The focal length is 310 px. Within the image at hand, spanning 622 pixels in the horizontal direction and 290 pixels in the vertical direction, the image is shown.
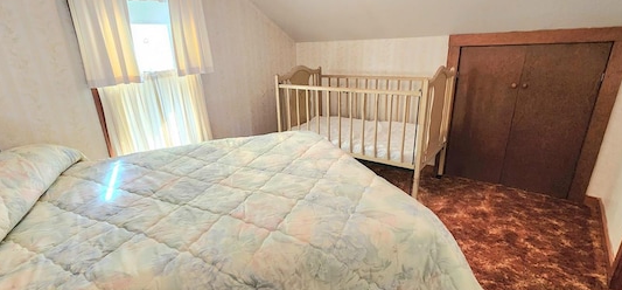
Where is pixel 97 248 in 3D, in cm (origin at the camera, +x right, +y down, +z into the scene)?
(-69, 33, 93)

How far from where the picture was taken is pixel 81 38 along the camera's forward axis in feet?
5.89

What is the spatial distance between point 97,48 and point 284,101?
5.25ft

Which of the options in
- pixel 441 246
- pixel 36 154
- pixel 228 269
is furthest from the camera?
pixel 36 154

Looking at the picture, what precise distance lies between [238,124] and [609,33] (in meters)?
2.85

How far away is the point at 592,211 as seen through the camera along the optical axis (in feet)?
7.89

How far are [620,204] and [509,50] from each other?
124cm

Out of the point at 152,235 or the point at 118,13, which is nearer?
the point at 152,235

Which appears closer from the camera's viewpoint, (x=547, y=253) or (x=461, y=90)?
(x=547, y=253)

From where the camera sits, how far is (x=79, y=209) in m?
1.16

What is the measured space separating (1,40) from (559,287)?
3.22m

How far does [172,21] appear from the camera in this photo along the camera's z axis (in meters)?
2.21

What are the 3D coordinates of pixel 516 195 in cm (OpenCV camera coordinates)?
(169, 43, 264)

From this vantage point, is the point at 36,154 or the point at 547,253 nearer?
the point at 36,154

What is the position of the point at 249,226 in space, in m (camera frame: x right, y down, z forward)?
(-0.22, 0.28, 1.03)

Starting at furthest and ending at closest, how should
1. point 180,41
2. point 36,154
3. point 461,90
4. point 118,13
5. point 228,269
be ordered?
1. point 461,90
2. point 180,41
3. point 118,13
4. point 36,154
5. point 228,269

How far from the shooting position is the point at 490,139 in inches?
108

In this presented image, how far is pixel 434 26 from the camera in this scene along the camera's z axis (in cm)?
259

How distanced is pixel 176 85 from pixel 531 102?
109 inches

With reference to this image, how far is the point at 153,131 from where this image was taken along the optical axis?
229cm

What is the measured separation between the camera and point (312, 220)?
3.49 ft

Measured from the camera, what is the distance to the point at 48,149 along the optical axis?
1.47 metres

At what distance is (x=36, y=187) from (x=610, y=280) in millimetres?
2783
